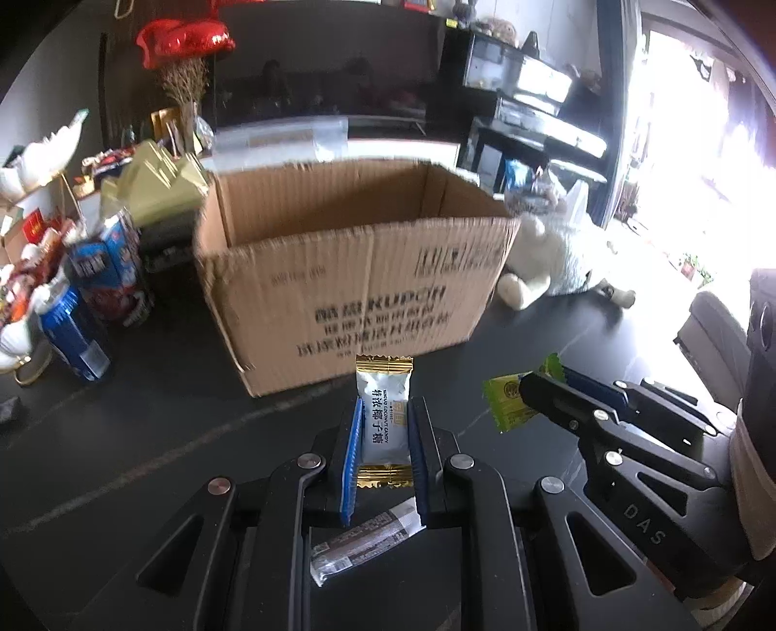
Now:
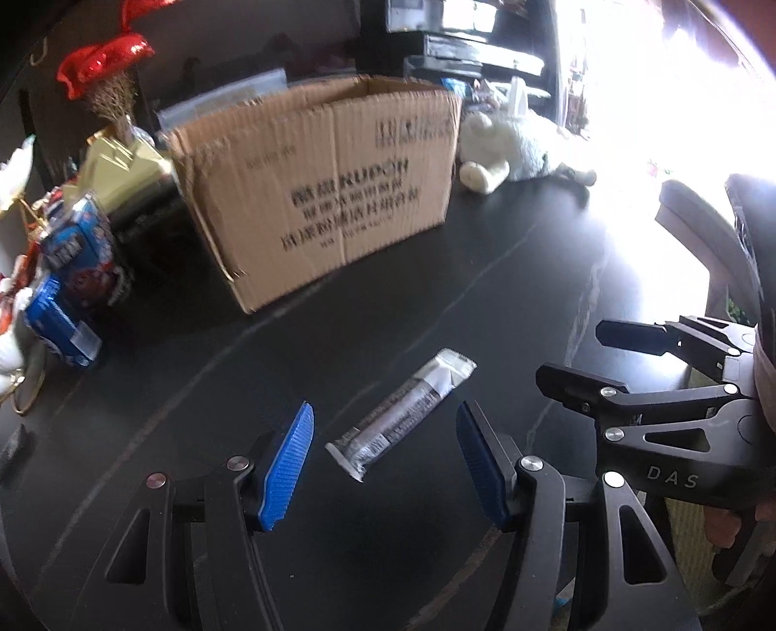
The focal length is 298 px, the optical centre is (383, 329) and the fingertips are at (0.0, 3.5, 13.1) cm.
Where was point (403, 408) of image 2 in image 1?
[373, 540]
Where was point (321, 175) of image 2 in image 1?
[349, 297]
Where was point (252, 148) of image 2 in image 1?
[279, 264]
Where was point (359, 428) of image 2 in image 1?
[330, 546]
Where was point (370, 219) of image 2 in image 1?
[392, 337]
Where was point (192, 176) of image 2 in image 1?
[212, 280]
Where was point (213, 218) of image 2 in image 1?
[230, 320]
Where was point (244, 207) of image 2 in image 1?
[263, 317]
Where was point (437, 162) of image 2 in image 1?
[476, 291]
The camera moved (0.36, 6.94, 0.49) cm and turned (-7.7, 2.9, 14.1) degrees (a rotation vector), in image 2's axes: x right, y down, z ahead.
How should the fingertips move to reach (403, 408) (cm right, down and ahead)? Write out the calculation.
Same point in image 1: (373, 540)
Lens distortion: too large to triangulate
Depth: about 17.8 cm
Right of the camera = (x - centre x) * depth / focal length = (403 - 383) * 17.8 / 298 = 1.2 cm
Down from the camera = (y - centre y) * depth / focal length = (408 - 329) * 17.8 / 298 = 4.7 cm
Offset = (right, down, depth) - fingertips = (1.2, 4.7, 17.8) - (0.0, 3.5, 13.1) = (1.2, 1.2, 4.7) cm
Would the fingertips close on that exact spot? no
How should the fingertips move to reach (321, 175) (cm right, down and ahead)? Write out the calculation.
Same point in image 1: (349, 297)
Lens distortion: too large to triangulate
Depth: about 18.8 cm
Right of the camera: about -4.4 cm
Down from the camera: about -10.9 cm
Offset = (right, down, depth) - fingertips = (-4.4, -10.9, 18.8) - (0.0, 3.5, 13.1) = (-4.4, -14.4, 5.7) cm
Would the fingertips close on that exact spot? no
